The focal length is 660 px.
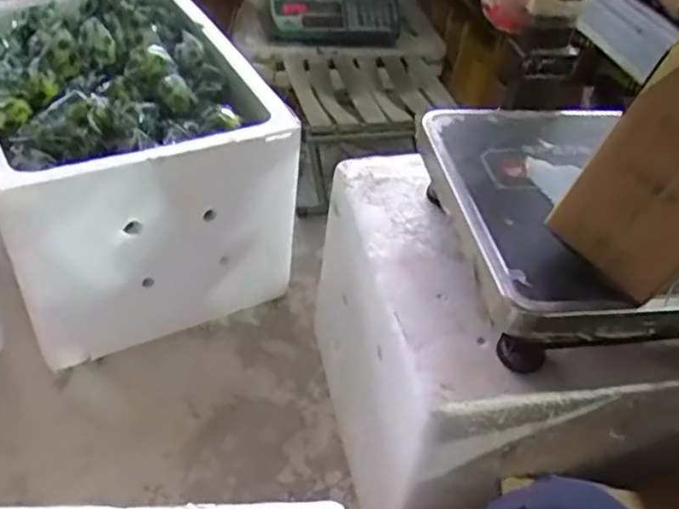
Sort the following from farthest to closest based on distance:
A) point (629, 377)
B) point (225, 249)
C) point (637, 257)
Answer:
point (225, 249) > point (629, 377) > point (637, 257)

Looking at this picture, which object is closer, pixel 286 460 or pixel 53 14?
pixel 286 460

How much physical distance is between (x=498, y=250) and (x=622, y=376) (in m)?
0.166

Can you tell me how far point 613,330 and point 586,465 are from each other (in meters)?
0.215

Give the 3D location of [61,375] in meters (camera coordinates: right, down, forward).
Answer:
(-0.384, 0.167, 0.904)

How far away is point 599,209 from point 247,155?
45.6 centimetres

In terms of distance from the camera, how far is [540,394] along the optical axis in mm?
569

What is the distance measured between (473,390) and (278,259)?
505mm

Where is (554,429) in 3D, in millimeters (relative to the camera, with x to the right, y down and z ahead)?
(196, 159, 604)

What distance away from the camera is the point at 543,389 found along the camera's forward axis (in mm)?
573

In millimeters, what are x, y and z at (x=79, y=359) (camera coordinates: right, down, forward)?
(-364, 147, 914)

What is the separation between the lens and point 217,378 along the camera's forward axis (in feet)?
3.097

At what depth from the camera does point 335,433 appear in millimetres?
899

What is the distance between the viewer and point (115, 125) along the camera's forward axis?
840 millimetres

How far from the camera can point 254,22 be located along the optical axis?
153.4 centimetres

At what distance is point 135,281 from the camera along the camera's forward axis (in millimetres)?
877

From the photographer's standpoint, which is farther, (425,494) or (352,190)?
(352,190)

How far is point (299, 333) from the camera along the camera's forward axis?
1049mm

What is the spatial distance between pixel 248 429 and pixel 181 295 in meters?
0.212

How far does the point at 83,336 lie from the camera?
2.896 feet

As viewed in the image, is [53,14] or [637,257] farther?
[53,14]

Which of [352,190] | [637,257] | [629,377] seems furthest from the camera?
[352,190]

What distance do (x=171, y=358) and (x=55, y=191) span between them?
335mm
